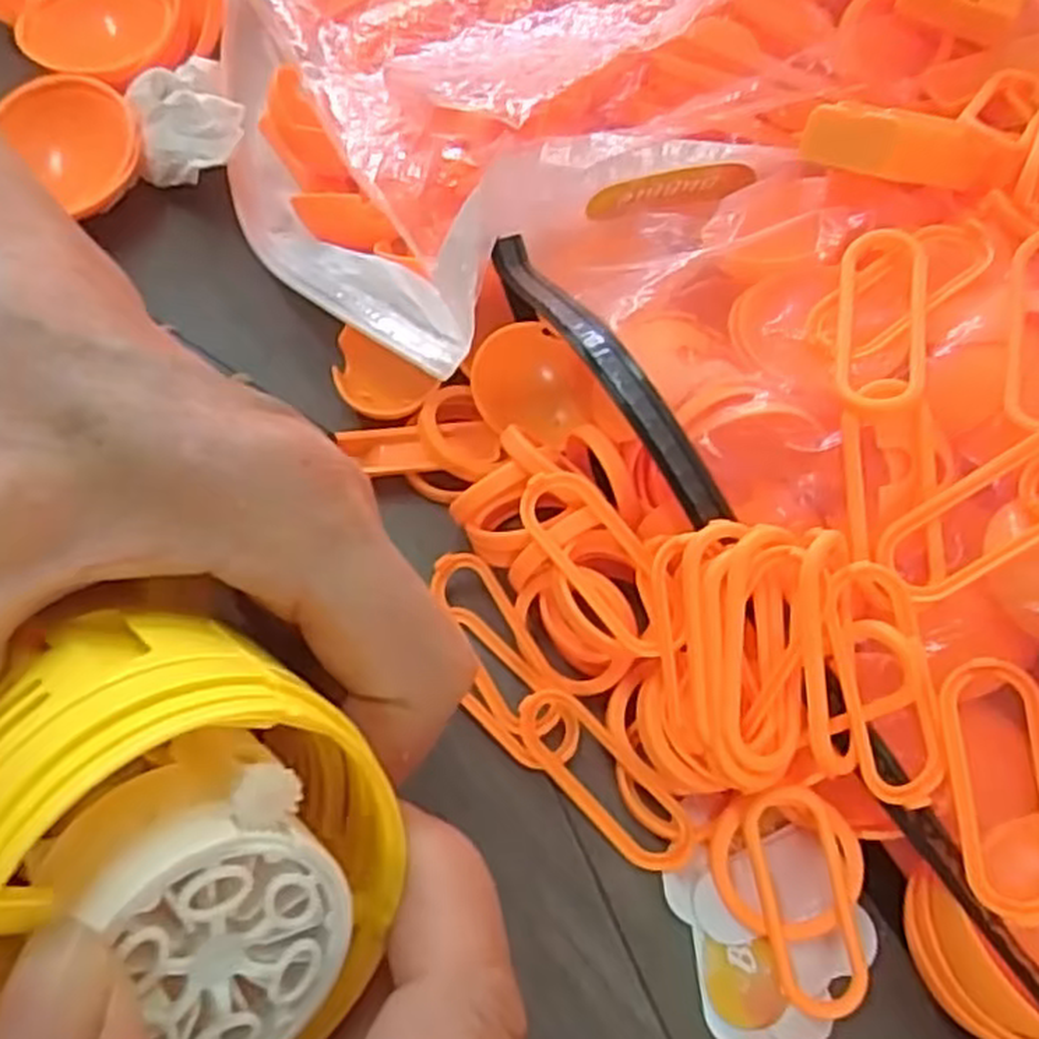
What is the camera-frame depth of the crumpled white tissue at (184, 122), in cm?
31.1
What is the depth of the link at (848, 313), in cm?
21.5
